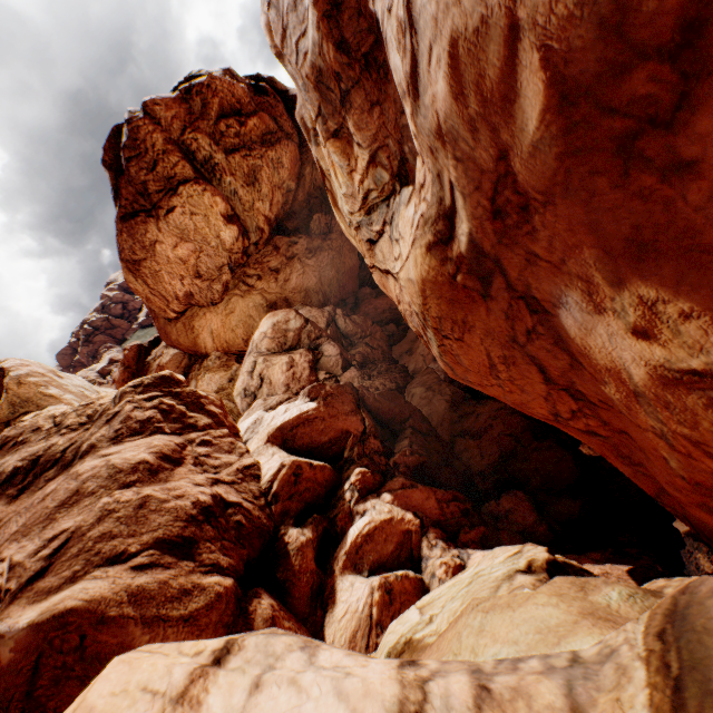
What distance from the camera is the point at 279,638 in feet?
10.7

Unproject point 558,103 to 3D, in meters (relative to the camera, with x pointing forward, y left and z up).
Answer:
(4.16, -2.36, 2.95)

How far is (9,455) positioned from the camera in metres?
17.6

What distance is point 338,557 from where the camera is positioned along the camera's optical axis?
1480 centimetres

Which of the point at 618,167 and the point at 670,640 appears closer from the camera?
the point at 670,640

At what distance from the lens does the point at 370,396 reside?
21.9m

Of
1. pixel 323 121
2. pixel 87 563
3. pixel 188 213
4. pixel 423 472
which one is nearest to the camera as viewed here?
pixel 87 563

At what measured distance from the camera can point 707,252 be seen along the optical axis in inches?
162

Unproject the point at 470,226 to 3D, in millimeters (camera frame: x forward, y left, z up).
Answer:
(7754, -2484, 2823)

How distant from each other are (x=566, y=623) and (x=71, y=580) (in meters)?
14.3

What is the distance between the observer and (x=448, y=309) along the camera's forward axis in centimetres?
970

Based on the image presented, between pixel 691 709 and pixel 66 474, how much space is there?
20751 mm

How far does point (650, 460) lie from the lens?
23.9 feet

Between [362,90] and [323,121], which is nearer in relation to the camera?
[362,90]

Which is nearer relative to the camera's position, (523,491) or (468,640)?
(468,640)

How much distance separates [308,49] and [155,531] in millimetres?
16632

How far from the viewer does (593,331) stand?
21.0 feet

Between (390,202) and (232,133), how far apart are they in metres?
22.9

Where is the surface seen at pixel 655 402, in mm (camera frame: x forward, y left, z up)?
(5883, -4936, -763)

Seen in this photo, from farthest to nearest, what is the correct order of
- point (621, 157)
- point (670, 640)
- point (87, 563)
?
point (87, 563) → point (621, 157) → point (670, 640)

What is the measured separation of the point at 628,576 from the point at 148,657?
12769 mm

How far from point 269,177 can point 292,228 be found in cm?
807

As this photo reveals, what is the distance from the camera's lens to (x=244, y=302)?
3638 centimetres
